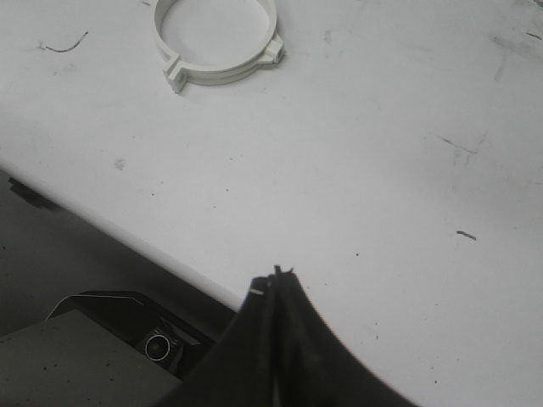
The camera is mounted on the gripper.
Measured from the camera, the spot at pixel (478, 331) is 30.6 cm away.
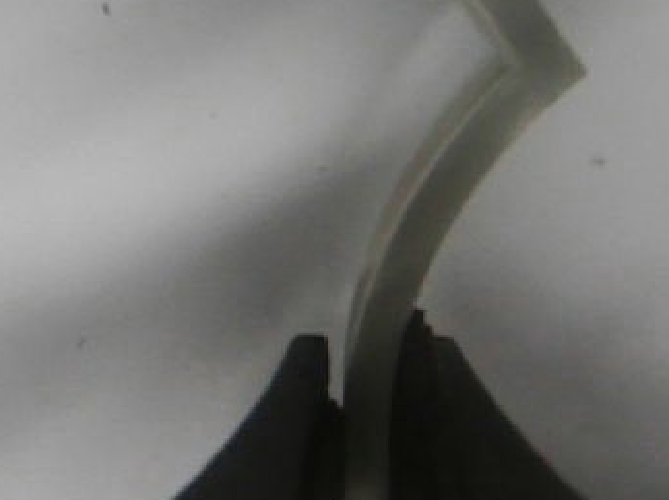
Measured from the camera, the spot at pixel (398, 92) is 13.9 cm away.
